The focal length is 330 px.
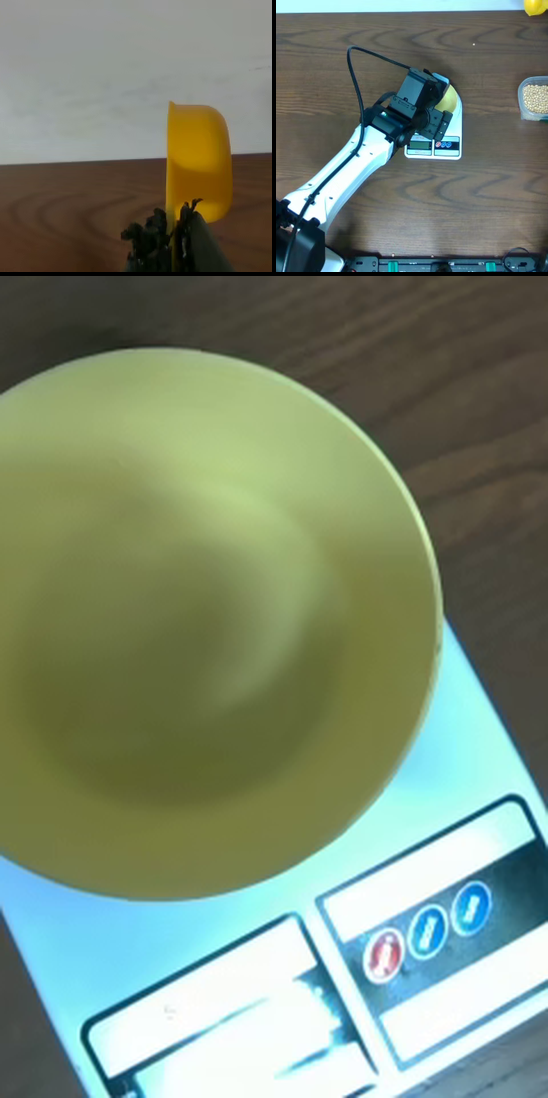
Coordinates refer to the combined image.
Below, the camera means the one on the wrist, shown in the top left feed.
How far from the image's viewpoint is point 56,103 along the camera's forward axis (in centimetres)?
48.5

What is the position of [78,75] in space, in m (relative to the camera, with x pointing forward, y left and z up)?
(0.416, 0.071, 0.075)

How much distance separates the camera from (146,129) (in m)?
0.46

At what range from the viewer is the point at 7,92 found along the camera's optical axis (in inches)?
19.90

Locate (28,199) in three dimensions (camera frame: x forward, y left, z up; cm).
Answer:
(63.8, 19.9, -11.8)

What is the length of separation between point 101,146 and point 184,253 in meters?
0.48

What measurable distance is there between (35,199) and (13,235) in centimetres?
7.0

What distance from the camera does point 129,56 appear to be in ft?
1.18

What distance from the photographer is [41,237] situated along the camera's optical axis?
0.55 metres

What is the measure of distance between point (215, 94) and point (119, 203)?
234mm

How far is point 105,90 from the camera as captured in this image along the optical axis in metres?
0.42

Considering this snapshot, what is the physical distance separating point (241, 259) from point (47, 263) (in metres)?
0.30

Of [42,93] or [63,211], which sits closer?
[42,93]

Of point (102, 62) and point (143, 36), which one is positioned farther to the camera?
point (102, 62)

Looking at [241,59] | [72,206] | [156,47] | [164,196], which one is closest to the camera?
[241,59]

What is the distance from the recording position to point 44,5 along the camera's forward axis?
1.117 ft

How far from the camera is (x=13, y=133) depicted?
2.019ft

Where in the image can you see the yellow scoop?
(199, 155)
